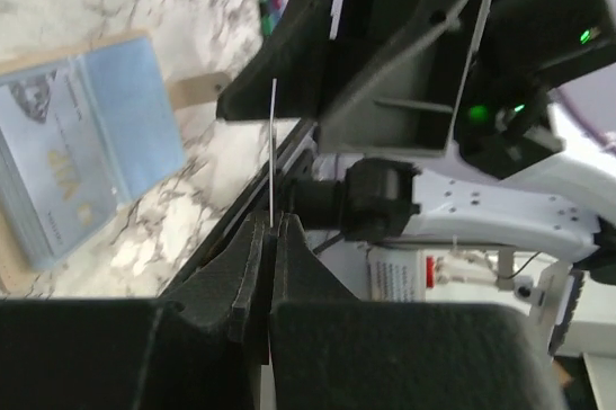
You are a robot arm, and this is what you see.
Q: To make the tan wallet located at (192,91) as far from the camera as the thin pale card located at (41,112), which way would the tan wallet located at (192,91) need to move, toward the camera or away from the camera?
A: toward the camera
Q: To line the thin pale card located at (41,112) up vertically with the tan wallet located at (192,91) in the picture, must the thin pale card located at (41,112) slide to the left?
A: no
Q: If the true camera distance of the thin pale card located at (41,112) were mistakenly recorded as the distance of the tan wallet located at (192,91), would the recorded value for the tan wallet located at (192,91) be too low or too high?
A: too low
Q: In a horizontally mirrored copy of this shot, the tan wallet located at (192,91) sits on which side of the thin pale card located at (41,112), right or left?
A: left
